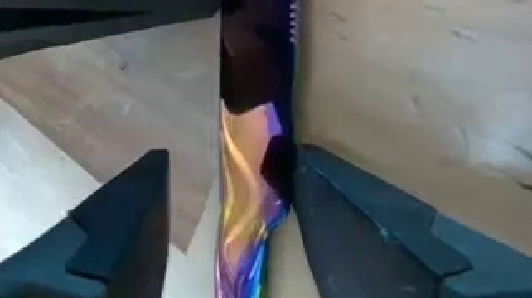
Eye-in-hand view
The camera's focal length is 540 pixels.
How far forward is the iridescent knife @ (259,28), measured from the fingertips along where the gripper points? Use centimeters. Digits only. 1.0
